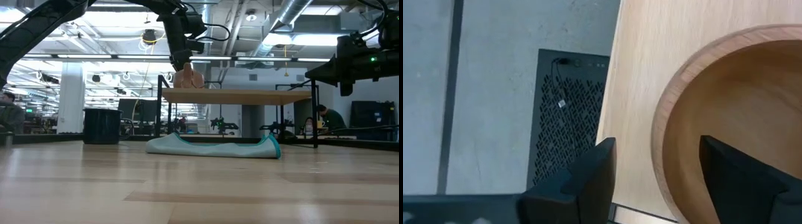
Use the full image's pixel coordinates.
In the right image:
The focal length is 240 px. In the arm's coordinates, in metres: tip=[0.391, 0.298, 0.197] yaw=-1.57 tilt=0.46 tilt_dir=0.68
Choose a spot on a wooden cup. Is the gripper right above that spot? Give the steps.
Wooden cup: at (767, 118)
Spot straight below the gripper: (656, 146)
Offset right in the picture ≈ 0.054 m
Offset up in the picture ≈ 0.012 m
Picture right, in the arm's axes = (cos(yaw), sin(yaw)) = (cos(-1.57), sin(-1.57)) = (0.001, -1.000)
Picture up, in the arm's axes = (-sin(yaw), cos(yaw)) = (1.000, 0.001)
Move = offset right × picture right + offset up × picture up = 0.054 × (0.001, -1.000) + 0.012 × (1.000, 0.001) = (0.012, -0.054) m
New position = tip + move = (0.391, 0.298) + (0.012, -0.054) = (0.403, 0.244) m
Length of the move = √(0.012² + (-0.054)²) = 0.055 m
Lined up (within 0.02 m)? 0.055 ≥ 0.02, so no
